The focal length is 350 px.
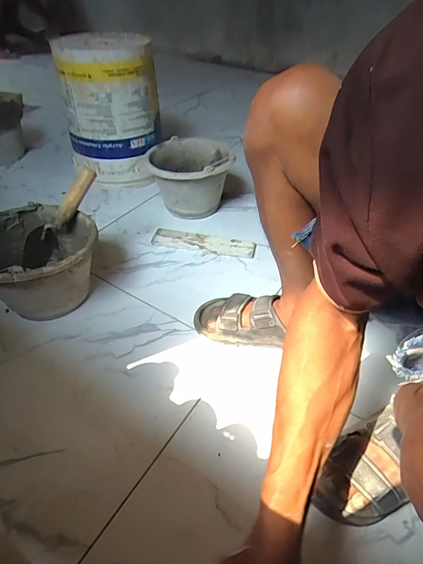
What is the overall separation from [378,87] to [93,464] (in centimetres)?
56.2

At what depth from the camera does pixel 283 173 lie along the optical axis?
39.6 cm

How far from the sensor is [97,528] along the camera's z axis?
45.4cm

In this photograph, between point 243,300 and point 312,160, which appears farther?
point 243,300

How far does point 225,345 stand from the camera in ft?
2.210

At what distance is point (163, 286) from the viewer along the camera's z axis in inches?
31.09

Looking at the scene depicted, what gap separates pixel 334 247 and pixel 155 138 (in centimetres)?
93.8

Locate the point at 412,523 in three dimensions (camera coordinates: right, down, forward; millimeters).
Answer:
(268, 321, 463)

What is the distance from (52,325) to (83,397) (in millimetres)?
183

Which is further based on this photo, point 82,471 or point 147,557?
point 82,471

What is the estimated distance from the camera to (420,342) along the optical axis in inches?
12.22

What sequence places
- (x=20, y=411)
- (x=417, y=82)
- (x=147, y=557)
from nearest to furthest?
(x=417, y=82)
(x=147, y=557)
(x=20, y=411)

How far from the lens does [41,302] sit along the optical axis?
658 millimetres

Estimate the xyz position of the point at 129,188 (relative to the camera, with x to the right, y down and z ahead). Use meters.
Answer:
(-0.263, -0.301, 1.116)

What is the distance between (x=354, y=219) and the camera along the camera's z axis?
0.841 ft

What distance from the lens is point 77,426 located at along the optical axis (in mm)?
555

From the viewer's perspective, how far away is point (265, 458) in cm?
52.2

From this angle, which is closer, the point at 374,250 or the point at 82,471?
the point at 374,250

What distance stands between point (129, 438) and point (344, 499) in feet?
1.040

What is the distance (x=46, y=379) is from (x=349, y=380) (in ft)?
1.667

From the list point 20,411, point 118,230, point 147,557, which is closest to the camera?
point 147,557

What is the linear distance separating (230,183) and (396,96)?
0.907 m

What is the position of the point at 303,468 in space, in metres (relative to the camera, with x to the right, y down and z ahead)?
(0.085, 0.173, 0.324)
